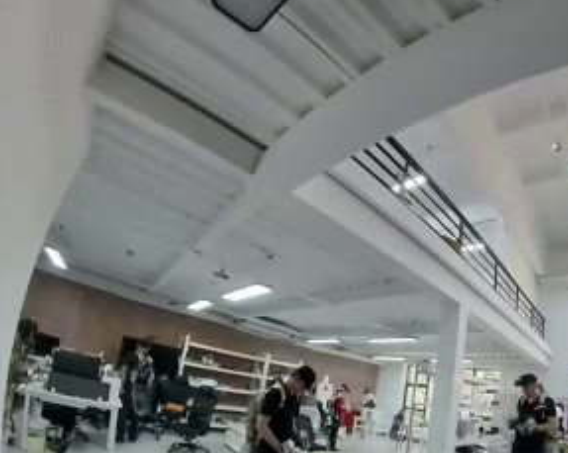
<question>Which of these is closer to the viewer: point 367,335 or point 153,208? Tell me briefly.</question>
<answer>Closer: point 153,208</answer>
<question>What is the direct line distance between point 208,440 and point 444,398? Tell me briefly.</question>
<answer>Just about 5.09 m.</answer>
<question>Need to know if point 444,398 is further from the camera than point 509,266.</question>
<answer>No</answer>
